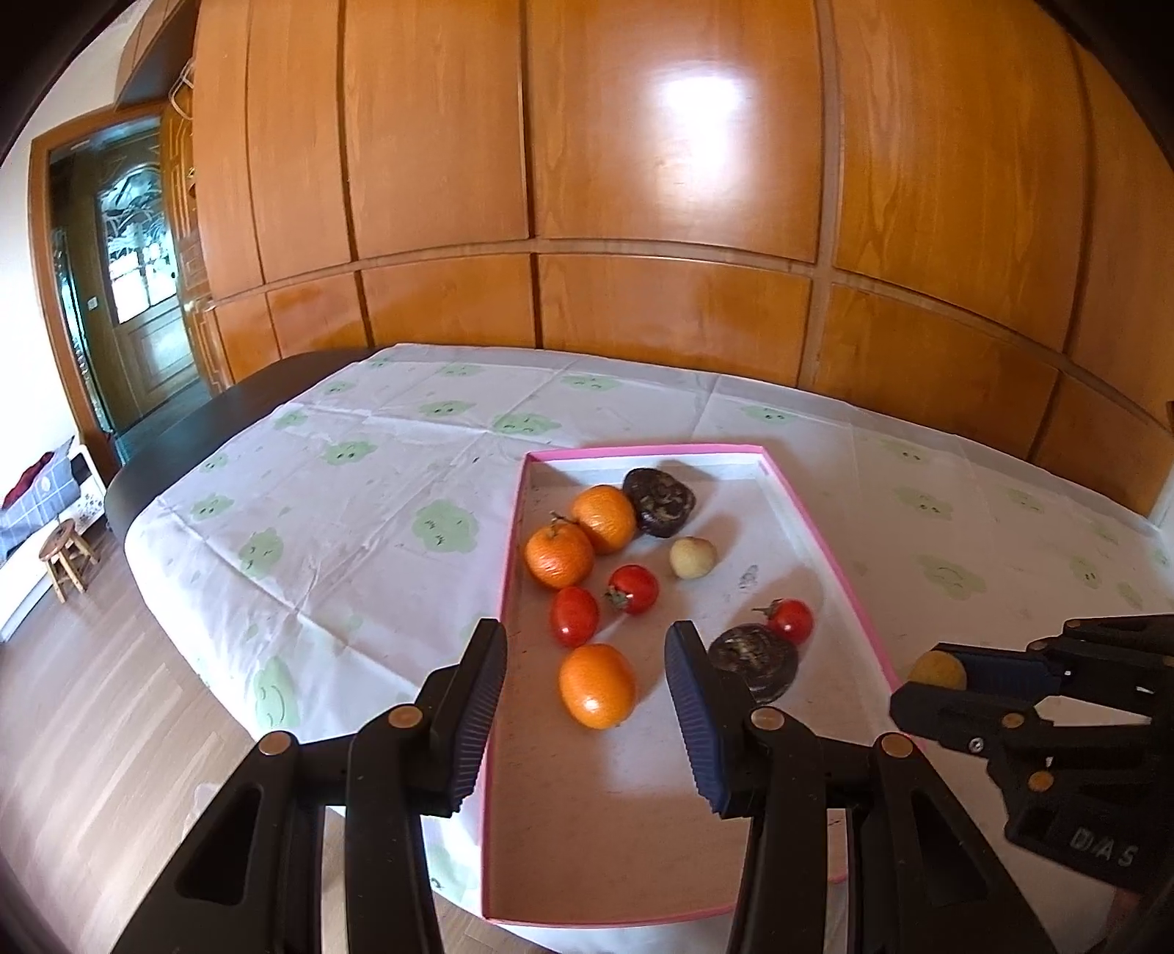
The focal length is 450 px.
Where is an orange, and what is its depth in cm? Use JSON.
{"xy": [596, 685], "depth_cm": 18.2}
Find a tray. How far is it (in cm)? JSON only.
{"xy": [783, 548], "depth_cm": 28.7}
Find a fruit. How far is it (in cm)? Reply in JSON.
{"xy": [936, 668], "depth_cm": 11.1}
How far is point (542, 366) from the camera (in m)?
0.564
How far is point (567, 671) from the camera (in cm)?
19.1
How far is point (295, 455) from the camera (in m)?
0.426
